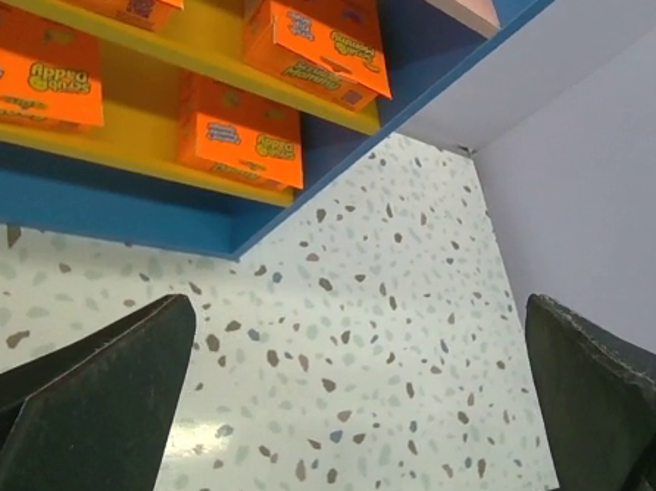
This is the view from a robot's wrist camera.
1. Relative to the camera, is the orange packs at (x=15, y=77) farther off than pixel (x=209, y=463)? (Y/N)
N
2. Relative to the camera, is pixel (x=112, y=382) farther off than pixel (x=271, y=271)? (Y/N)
N
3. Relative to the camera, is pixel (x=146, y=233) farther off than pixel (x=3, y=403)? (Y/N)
Y
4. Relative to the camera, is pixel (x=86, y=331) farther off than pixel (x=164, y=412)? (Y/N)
Y
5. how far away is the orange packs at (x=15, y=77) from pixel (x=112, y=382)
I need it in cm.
Around 36.2 cm.
